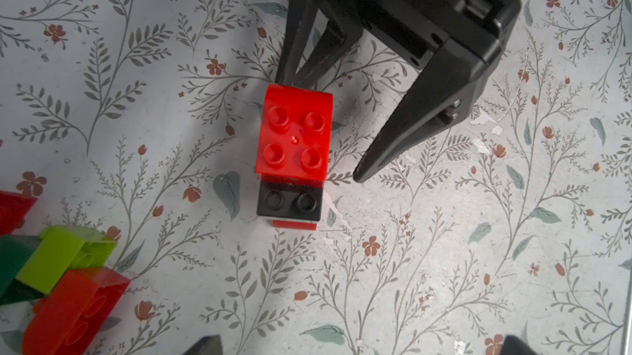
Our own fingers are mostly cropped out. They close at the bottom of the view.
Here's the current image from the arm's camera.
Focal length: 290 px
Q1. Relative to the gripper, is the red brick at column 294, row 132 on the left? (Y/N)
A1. Y

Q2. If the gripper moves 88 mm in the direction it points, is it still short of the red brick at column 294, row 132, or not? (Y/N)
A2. N

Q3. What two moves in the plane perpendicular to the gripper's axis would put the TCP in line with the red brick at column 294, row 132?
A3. left by 29 mm, then up by 49 mm

